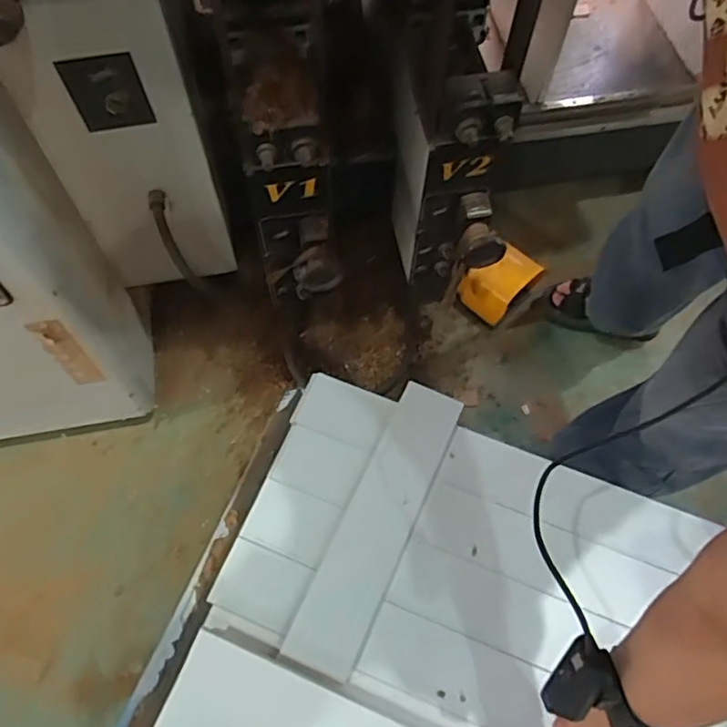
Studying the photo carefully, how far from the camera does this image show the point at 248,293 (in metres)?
1.263

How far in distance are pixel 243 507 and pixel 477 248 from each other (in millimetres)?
578

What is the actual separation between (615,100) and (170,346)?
1.032 m

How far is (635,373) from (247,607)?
0.926 metres

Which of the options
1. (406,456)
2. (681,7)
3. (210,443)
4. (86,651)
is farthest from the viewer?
(681,7)

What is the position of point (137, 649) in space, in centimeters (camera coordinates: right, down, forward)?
(-37.9, 47.8, 101.5)

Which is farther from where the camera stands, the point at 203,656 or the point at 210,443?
the point at 210,443

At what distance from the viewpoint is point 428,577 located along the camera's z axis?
0.715m

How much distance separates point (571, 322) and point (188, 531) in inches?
35.34

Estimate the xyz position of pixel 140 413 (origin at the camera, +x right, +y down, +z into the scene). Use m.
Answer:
(-0.422, 0.094, 1.149)

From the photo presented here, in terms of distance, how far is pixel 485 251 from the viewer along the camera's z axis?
1.021 m

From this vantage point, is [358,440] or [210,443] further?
[210,443]

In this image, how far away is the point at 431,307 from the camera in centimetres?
132.6

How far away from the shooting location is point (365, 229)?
4.199ft

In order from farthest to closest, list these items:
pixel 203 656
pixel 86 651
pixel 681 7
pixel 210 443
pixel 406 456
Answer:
pixel 681 7 → pixel 210 443 → pixel 86 651 → pixel 406 456 → pixel 203 656

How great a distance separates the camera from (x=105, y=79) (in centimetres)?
83.4

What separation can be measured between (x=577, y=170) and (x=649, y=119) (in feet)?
0.563

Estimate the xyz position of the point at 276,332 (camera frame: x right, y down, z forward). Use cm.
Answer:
(-18.3, -6.4, 127.8)

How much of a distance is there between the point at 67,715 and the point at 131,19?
1039 millimetres

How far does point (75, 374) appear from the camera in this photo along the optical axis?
3.181ft

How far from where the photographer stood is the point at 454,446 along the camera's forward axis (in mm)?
783

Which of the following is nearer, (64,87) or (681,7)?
(64,87)

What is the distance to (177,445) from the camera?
3.844 ft
